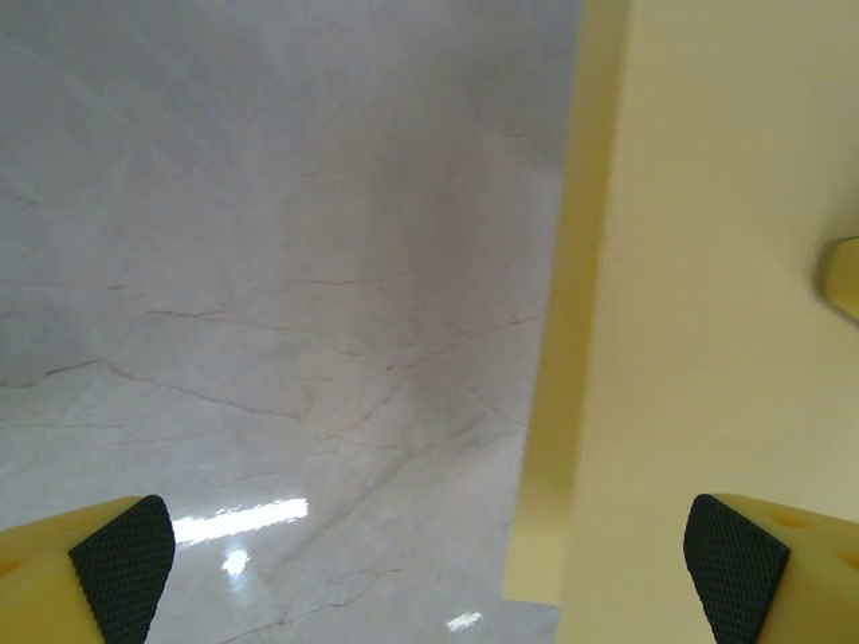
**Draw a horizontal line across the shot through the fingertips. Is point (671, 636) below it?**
yes

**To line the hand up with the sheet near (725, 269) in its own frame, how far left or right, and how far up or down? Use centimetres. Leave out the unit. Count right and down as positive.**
(7.5, -2.8)

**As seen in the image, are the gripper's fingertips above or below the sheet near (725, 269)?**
below

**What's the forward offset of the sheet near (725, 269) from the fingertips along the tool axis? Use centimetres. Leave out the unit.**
5.4

